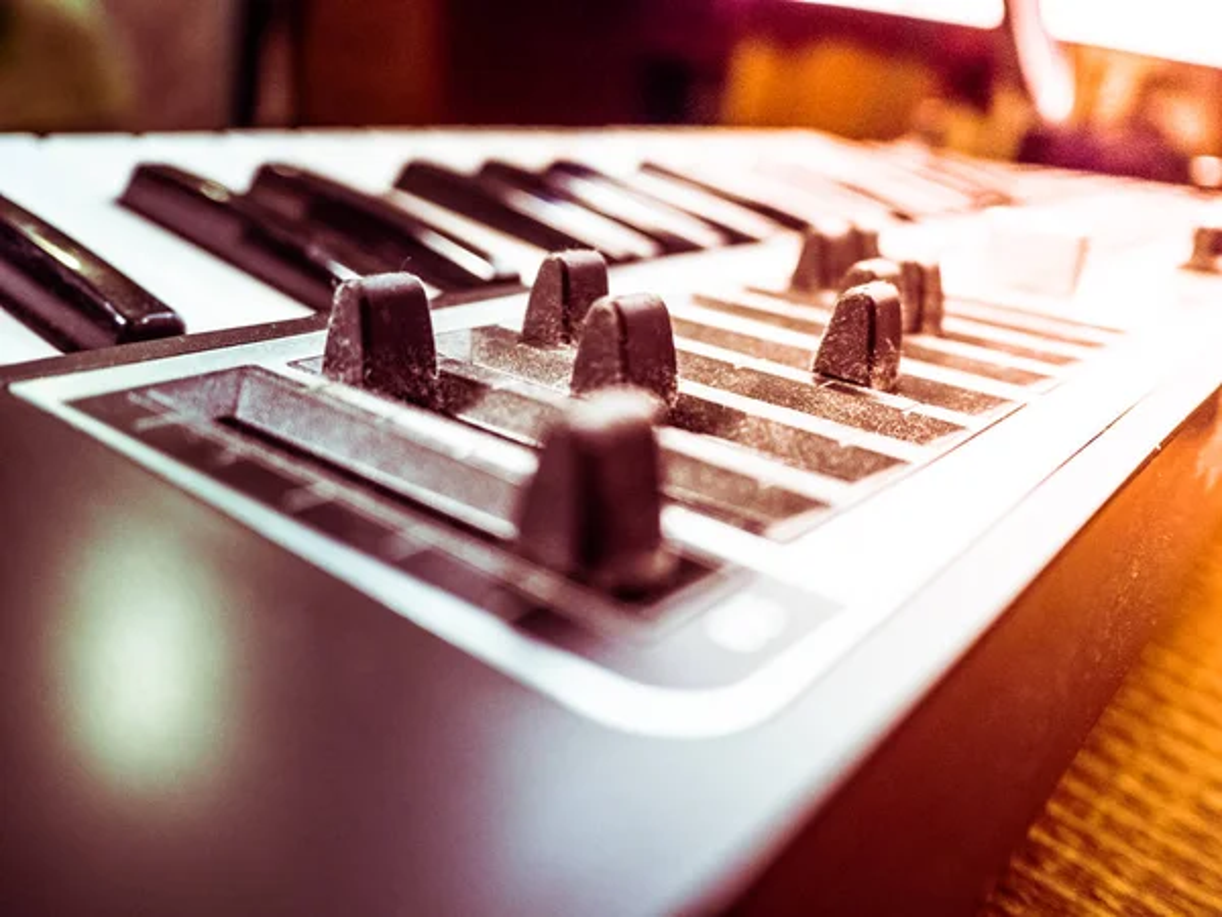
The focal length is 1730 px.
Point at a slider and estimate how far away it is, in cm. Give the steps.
Position in the image: (599, 496)
Endpoints: (597, 587), (603, 392)
Span in the image = √((603 - 597)² + (587 - 392)²) = 195 px
True span ≈ 1.4 cm
Depth = focal length × true span / span in the image = 1730 × 1.4 / 195 = 12.4 cm
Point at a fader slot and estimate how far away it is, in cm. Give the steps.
Position in the image: (381, 483)
Endpoints: (82, 404), (669, 600)
Span in the image = √((669 - 82)² + (600 - 404)²) = 619 px
True span ≈ 5.1 cm
Depth = focal length × true span / span in the image = 1730 × 5.1 / 619 = 14.3 cm
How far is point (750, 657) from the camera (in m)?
0.124
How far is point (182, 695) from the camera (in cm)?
12.8
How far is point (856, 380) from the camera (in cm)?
18.8
